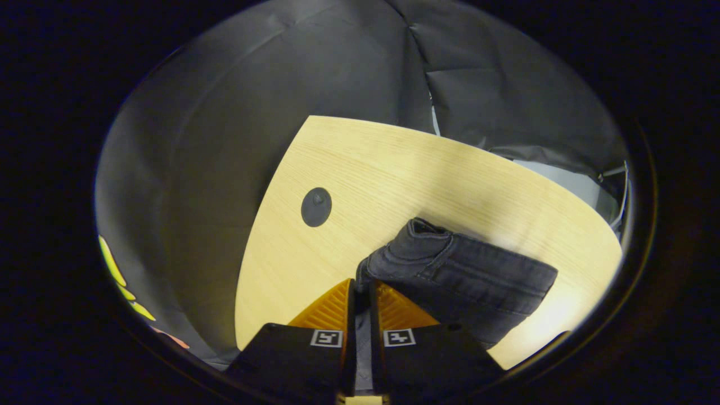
[INFO] the spot at [511, 220] depth value: 11.5 cm.
[INFO] the spot at [264, 192] ↔ the spot at [484, 140] distance: 86.5 cm.
[INFO] camera range to the spot at [373, 151]: 20.4 cm.
[INFO] the spot at [397, 100] camera distance: 34.0 cm.
